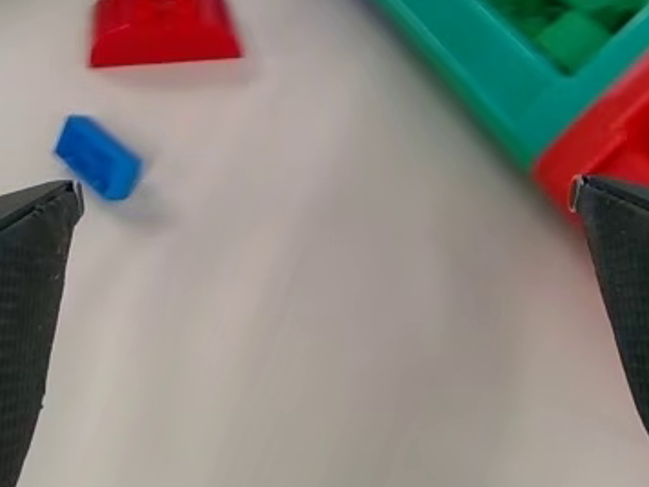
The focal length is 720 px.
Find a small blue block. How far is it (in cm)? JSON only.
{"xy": [91, 151], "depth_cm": 23.6}
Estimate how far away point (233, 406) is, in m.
0.187
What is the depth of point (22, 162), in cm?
24.8
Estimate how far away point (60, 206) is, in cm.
9.3
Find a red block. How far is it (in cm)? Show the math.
Pixel: (175, 22)
Endpoints: (93, 26), (229, 17)
Size in pixels = √((229 - 93)² + (26 - 17)²) = 136 px
Real size ≈ 5.5 cm
Distance from the camera = focal length · real size / size in pixels = 720 · 5.5 / 136 = 29.1 cm
